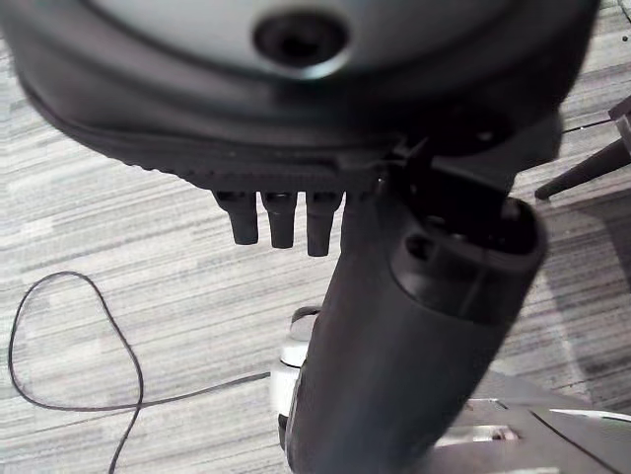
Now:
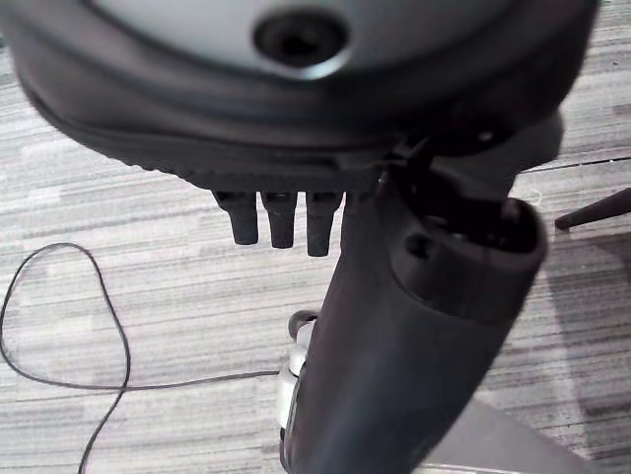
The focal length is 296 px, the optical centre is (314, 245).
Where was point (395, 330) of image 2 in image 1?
[389, 334]
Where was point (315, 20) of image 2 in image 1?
on the gripper
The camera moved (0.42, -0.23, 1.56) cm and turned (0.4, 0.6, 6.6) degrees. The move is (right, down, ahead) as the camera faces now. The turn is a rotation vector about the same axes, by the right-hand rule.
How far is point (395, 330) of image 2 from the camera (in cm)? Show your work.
Same point in image 1: (389, 334)
Lens distortion: small
Corrected for the turn = (389, 334) rotated by (-0.4, -0.6, -6.6) degrees = (396, 327)
Shift in y = 327 − 330 = -3 px, too small to triangulate
Depth by eye ≈ 59.6 cm
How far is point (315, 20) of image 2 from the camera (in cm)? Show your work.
Same point in image 1: it moves with the camera, so can't triangulate
Depth by eye ≈ 3.9 cm
